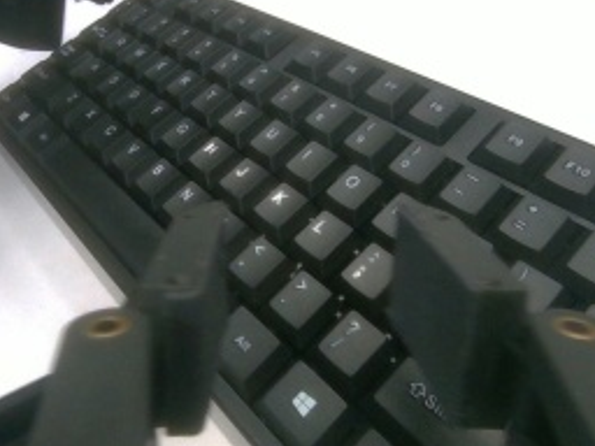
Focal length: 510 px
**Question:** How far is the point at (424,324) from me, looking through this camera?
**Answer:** 8.5 centimeters

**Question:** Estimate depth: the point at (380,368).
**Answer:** 12.8 centimeters

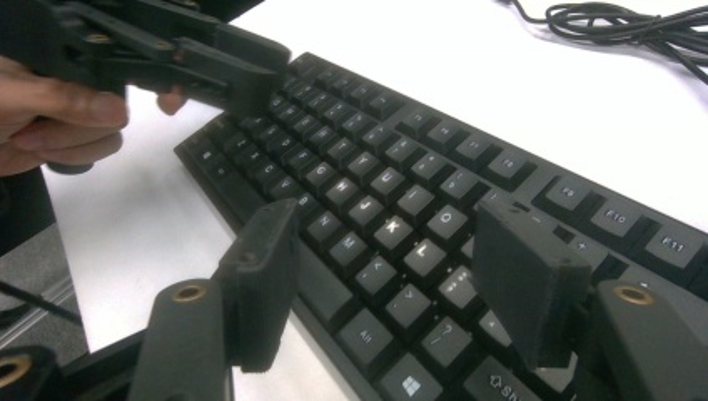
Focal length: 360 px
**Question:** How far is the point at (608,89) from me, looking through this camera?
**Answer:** 20.5 centimeters

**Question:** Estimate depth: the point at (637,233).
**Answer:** 13.1 centimeters

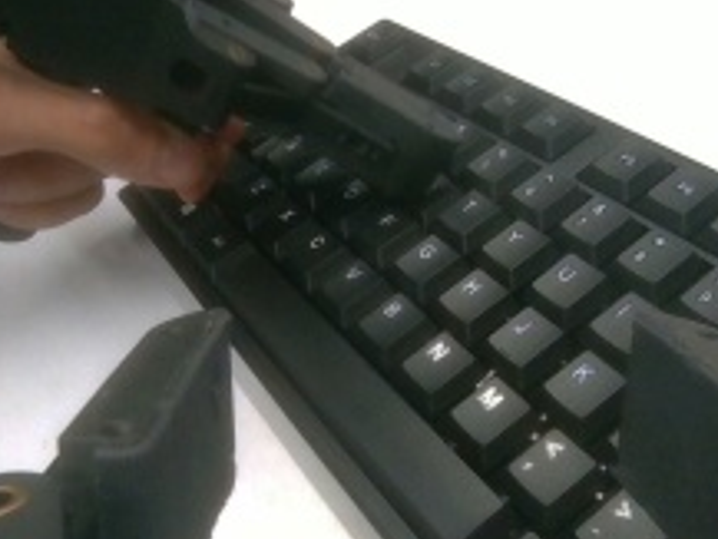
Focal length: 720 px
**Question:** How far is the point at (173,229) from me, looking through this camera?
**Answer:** 23.9 centimeters

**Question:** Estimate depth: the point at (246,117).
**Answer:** 19.1 centimeters

